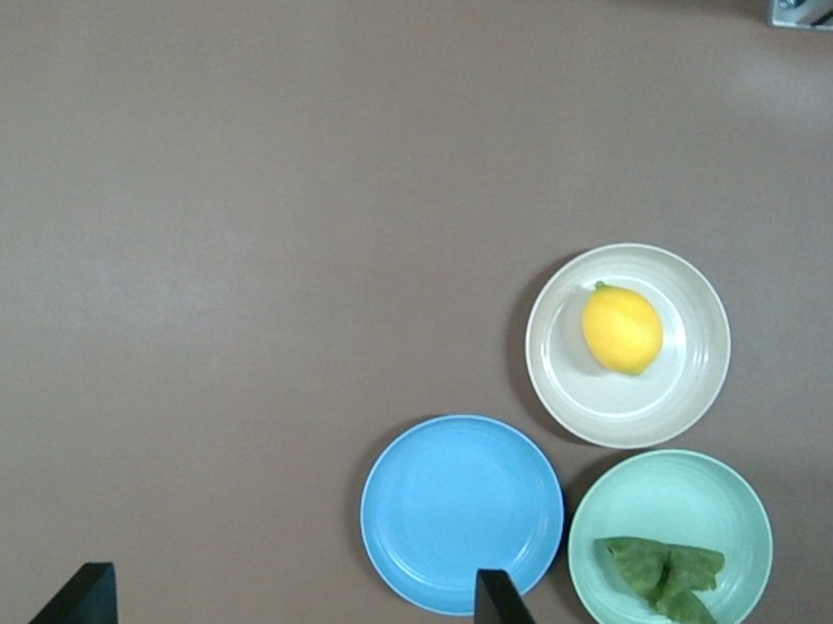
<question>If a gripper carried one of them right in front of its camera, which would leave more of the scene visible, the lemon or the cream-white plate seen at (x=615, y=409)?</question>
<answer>the lemon</answer>
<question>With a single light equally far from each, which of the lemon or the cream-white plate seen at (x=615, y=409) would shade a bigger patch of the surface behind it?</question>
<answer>the cream-white plate</answer>
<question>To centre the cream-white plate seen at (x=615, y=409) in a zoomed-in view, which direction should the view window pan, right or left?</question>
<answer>right</answer>
